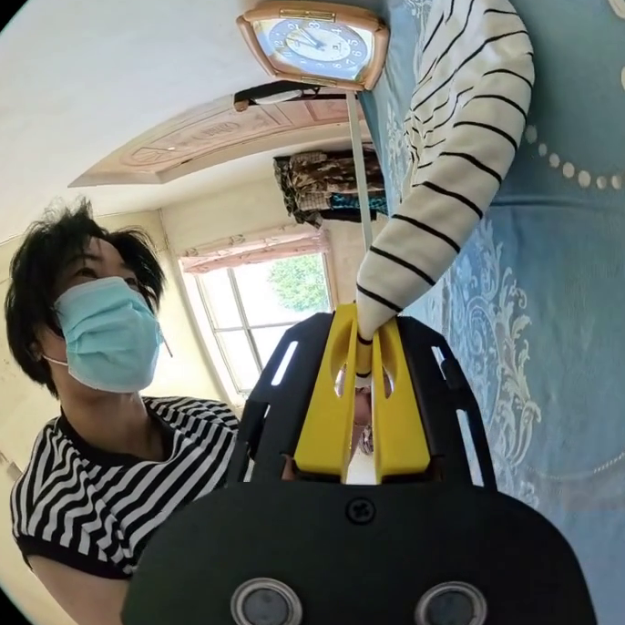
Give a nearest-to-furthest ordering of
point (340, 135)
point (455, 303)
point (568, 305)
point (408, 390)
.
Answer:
point (408, 390), point (568, 305), point (455, 303), point (340, 135)

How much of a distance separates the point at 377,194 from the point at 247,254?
2190mm

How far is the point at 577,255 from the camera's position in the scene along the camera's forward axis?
118mm

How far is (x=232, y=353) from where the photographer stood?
15.801ft

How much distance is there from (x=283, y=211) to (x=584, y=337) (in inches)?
142.94

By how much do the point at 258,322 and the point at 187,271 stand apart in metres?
1.49

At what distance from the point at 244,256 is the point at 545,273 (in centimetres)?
389.6

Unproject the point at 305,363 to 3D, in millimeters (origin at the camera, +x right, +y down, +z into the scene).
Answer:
(-3, 18, 90)

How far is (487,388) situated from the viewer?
284 mm

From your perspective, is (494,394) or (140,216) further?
(140,216)

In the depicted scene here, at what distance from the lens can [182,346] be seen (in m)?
4.19

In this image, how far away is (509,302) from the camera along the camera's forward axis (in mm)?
220

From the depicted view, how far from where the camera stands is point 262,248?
368.3 centimetres

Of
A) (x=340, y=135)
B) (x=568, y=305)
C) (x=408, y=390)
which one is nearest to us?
(x=408, y=390)

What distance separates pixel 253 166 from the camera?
2.64 meters

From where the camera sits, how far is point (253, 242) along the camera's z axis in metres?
3.62

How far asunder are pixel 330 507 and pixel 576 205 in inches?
9.06

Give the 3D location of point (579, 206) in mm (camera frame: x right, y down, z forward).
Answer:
(186, -80, 106)

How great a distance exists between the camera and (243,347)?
4705 mm

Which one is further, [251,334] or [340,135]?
[251,334]

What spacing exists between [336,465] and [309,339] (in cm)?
4.9

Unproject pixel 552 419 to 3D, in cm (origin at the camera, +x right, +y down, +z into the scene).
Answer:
(21.7, 10.2, 15.4)
